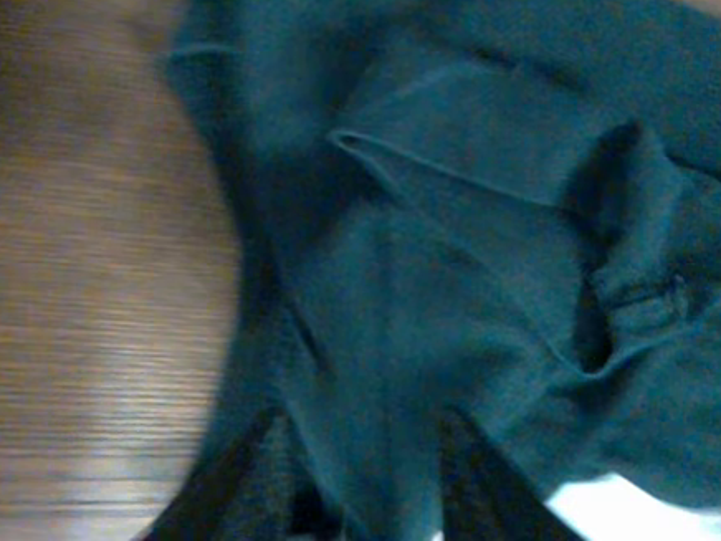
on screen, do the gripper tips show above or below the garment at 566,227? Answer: below
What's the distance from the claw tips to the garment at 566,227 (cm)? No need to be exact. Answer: 12 centimetres
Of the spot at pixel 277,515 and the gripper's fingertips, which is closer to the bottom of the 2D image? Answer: the spot at pixel 277,515
